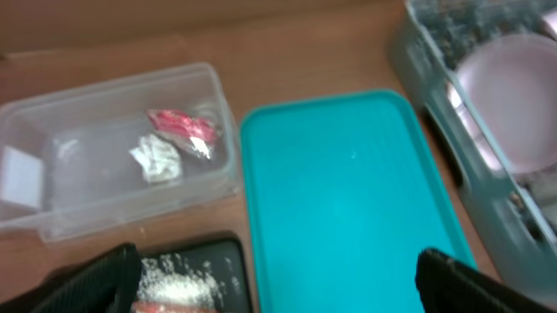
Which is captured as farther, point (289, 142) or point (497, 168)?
point (289, 142)

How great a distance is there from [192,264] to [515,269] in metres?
0.442

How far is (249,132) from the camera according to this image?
50.3cm

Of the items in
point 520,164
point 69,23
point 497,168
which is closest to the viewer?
point 497,168

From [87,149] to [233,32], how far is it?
360mm

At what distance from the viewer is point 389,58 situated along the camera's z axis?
0.564 meters

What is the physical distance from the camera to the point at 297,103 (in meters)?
0.511

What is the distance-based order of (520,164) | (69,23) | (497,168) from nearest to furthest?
(497,168) → (520,164) → (69,23)

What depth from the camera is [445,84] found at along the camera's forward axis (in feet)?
1.447

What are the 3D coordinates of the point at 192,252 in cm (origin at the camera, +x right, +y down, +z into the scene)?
(-12.6, 14.1, 42.5)

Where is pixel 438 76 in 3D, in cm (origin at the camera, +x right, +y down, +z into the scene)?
(25.1, -12.5, 44.9)

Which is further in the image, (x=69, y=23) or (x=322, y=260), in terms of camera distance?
(x=69, y=23)

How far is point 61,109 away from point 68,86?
152mm

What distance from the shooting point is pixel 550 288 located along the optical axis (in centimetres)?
33.7

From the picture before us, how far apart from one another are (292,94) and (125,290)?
1.586ft

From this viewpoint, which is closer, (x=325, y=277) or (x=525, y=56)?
(x=325, y=277)

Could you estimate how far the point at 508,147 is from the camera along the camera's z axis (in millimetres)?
456

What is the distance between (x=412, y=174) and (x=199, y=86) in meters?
0.373

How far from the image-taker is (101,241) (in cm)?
43.6

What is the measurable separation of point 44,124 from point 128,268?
503mm

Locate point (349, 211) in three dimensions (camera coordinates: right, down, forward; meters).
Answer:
(0.110, 0.084, 0.446)

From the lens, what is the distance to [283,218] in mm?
443

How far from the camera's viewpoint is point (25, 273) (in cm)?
42.0
